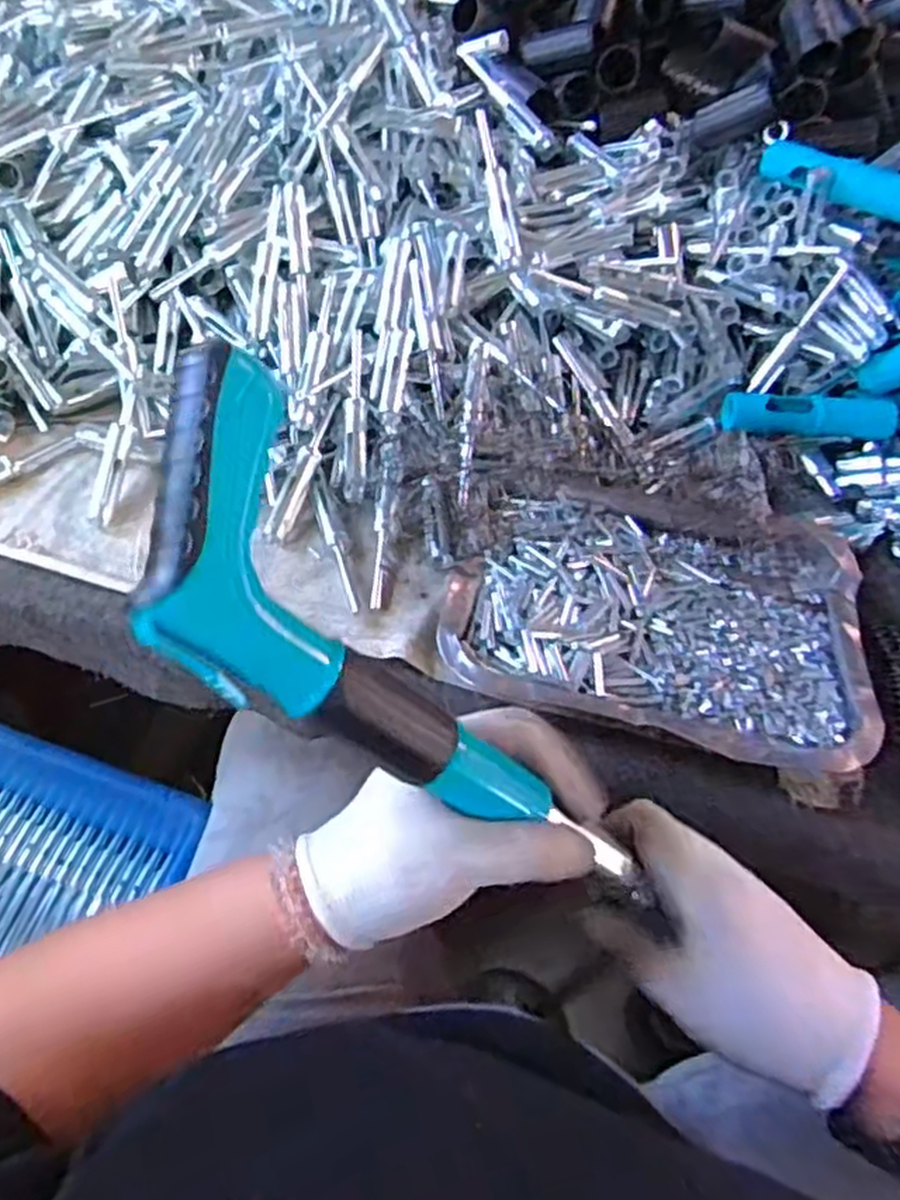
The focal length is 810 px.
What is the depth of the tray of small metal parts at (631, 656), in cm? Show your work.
Endpoints: (449, 581), (883, 726)
True size ≈ 29.3 cm
Size in the image = √((883 − 449)² + (726 − 581)²) = 458 px
Distance from the camera = focal length × true size / size in the image = 810 × 29.3 / 458 = 51.8 cm
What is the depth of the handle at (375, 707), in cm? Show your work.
Endpoints: (226, 343), (634, 893)
True size ≈ 26.7 cm
Size in the image = √((634 − 226)² + (893 − 343)²) = 685 px
Distance from the camera = focal length × true size / size in the image = 810 × 26.7 / 685 = 31.6 cm
